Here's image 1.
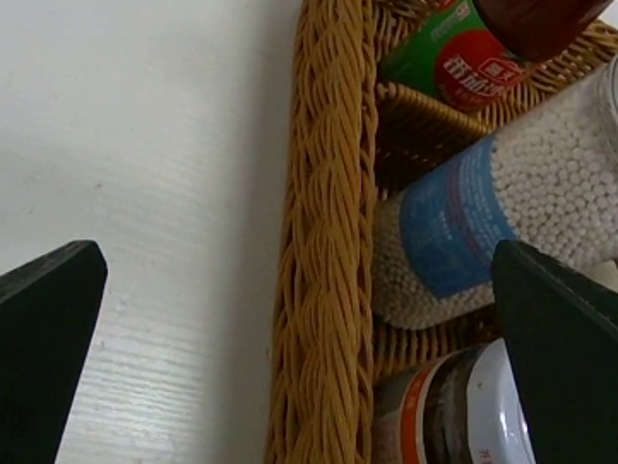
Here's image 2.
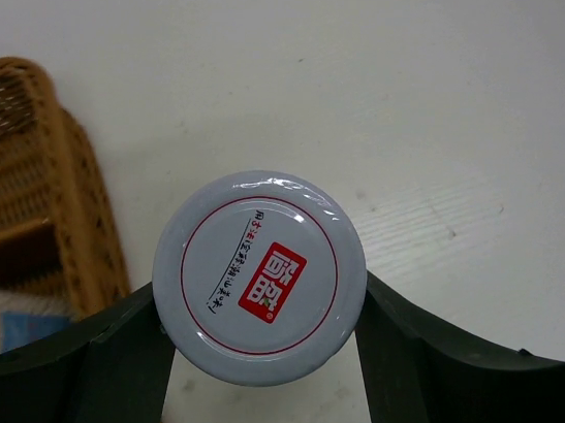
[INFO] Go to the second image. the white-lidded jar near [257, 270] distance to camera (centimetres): 10.9
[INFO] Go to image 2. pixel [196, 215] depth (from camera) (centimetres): 11.2
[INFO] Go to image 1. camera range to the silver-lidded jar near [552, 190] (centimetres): 20.7
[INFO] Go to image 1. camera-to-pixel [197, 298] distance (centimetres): 25.9
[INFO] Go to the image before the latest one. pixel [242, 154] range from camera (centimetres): 29.5
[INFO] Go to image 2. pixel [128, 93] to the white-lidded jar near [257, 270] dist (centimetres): 27.4
